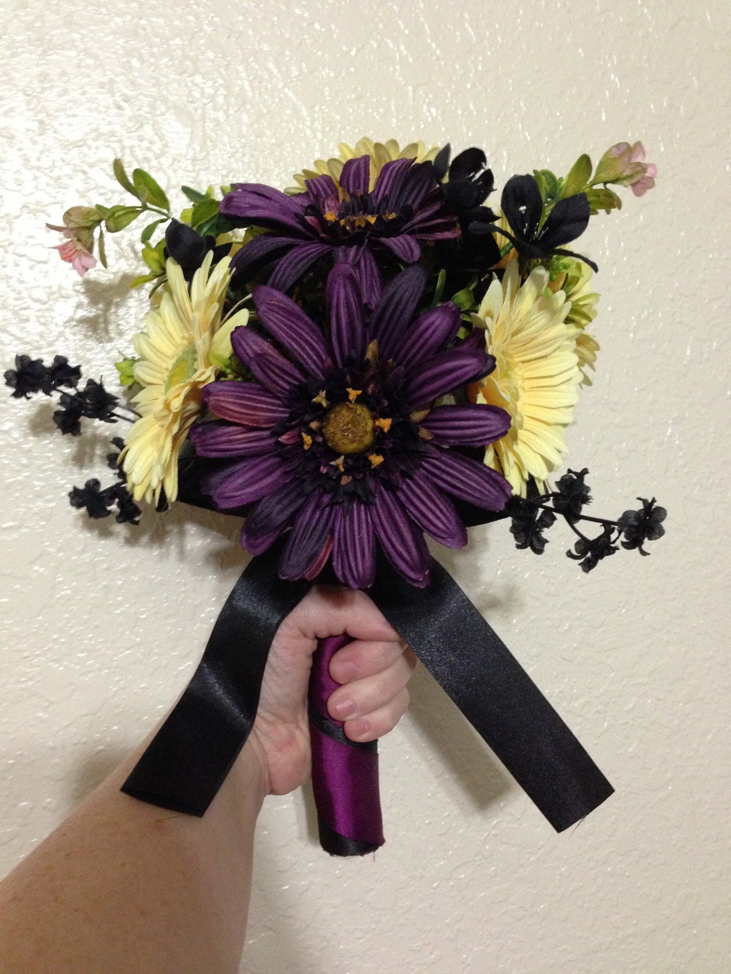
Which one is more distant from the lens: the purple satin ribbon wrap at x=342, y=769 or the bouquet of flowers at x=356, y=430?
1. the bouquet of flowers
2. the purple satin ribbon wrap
2
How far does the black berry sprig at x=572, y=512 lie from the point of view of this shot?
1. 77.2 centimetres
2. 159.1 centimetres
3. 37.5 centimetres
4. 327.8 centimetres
3
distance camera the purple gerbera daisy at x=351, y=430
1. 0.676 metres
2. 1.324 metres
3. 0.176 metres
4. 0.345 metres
4
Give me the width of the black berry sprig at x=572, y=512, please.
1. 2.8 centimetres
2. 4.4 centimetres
2
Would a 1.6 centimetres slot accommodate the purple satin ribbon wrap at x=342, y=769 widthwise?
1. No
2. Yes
1
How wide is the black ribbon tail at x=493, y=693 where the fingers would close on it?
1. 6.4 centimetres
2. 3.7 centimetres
2
